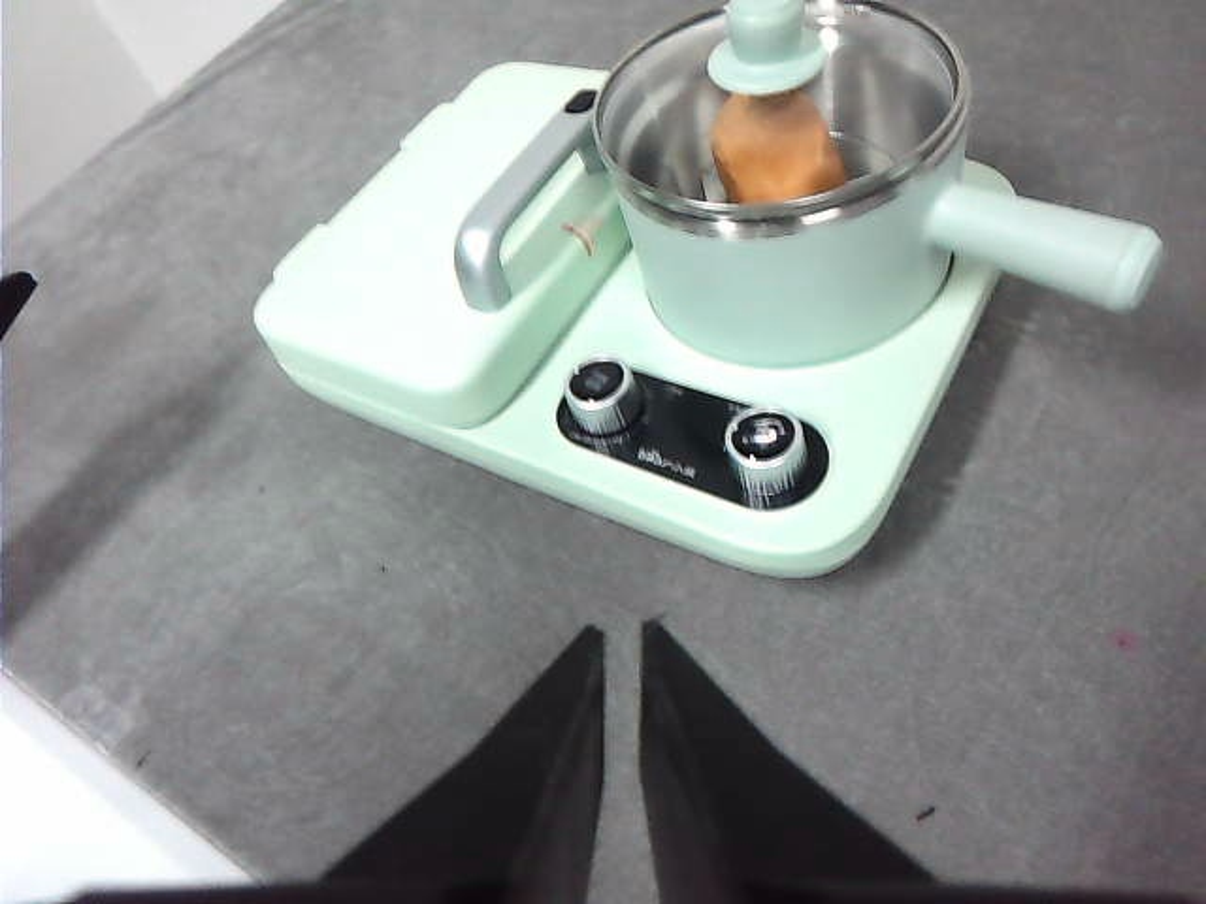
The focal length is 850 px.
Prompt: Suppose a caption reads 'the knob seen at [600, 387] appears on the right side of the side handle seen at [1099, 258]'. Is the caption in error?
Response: Yes

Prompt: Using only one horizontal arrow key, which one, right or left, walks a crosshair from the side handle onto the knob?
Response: Left

